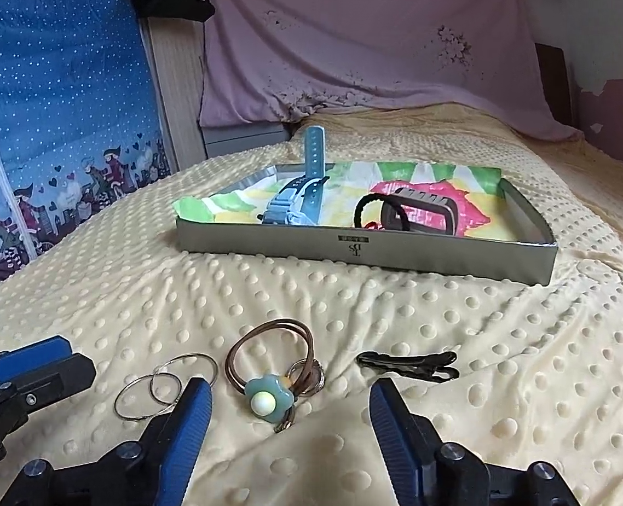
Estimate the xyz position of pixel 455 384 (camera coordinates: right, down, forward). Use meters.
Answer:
(0.070, 0.060, 0.141)

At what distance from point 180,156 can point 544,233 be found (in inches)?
58.52

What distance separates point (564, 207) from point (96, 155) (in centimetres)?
118.5

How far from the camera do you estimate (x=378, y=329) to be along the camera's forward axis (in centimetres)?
19.3

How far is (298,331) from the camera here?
196 mm

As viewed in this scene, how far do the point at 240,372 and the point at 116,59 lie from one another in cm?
127.2

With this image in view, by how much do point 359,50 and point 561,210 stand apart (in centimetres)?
146.0

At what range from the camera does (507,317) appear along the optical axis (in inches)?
7.29

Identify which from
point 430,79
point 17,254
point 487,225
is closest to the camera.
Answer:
point 487,225

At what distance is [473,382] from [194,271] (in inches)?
8.85

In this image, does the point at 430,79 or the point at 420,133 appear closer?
the point at 420,133

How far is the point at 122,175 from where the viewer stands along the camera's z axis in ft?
3.287

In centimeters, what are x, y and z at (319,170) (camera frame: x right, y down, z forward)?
(0.9, -7.8, 31.4)

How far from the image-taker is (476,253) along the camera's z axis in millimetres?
226

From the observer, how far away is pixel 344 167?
1.585 ft

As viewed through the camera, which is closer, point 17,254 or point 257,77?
point 17,254

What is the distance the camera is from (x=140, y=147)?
1.083 meters

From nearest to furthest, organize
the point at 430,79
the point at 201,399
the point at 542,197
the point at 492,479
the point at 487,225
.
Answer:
1. the point at 492,479
2. the point at 201,399
3. the point at 487,225
4. the point at 542,197
5. the point at 430,79

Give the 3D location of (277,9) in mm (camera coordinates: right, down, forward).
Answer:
(-152, -1347, 1483)

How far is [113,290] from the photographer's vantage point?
0.264 metres

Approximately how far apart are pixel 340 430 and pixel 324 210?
0.288m

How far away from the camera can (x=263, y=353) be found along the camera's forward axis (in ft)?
0.626

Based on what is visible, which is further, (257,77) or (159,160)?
(257,77)
